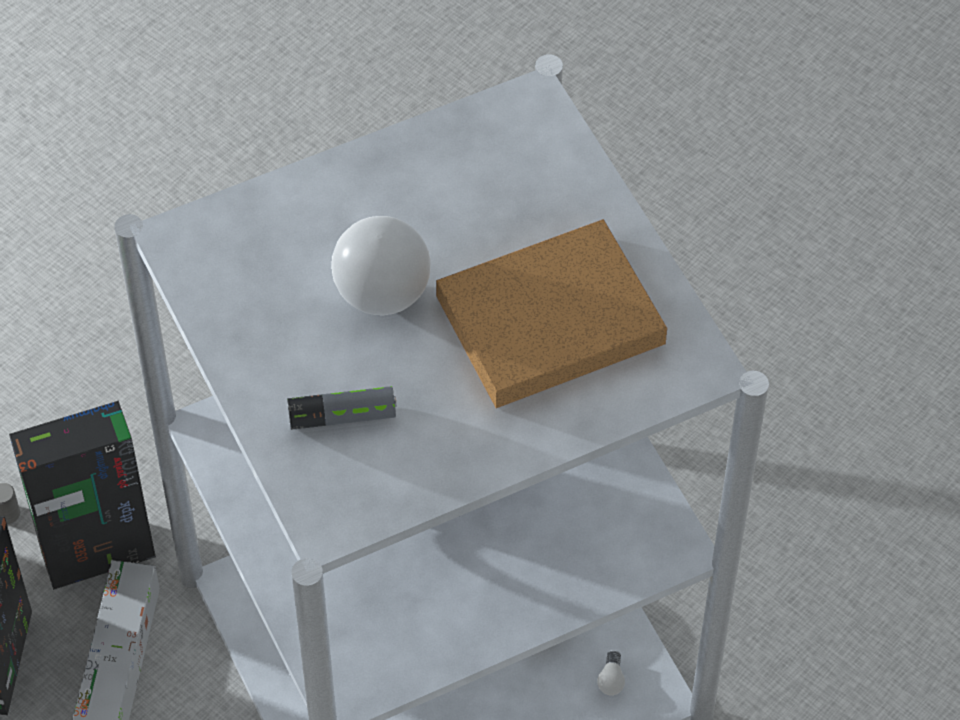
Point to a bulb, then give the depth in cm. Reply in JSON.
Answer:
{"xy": [611, 675], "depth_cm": 223.3}

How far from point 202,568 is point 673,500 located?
1.505ft

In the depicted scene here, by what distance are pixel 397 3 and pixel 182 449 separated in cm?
73.1

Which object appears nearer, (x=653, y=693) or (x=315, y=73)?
(x=653, y=693)

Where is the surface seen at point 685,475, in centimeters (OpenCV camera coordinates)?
(17.9, 10.1, 237.6)

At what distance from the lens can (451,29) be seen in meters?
2.651

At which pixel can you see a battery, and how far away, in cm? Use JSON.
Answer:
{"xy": [341, 407], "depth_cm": 178.9}

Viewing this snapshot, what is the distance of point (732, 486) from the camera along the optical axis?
1.921m

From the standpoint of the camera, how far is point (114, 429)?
7.121 ft

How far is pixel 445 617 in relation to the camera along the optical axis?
2.007m

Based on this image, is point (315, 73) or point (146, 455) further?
point (315, 73)

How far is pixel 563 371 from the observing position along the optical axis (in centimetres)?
181.0

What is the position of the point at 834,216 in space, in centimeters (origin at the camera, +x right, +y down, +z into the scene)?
(32.8, -13.3, 252.9)

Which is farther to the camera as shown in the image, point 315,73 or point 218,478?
point 315,73

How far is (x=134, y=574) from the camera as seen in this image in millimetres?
2275

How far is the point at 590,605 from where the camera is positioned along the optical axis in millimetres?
2013

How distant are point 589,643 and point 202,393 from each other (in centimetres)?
42.2

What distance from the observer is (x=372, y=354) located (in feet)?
6.022

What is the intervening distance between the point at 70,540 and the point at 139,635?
0.320ft
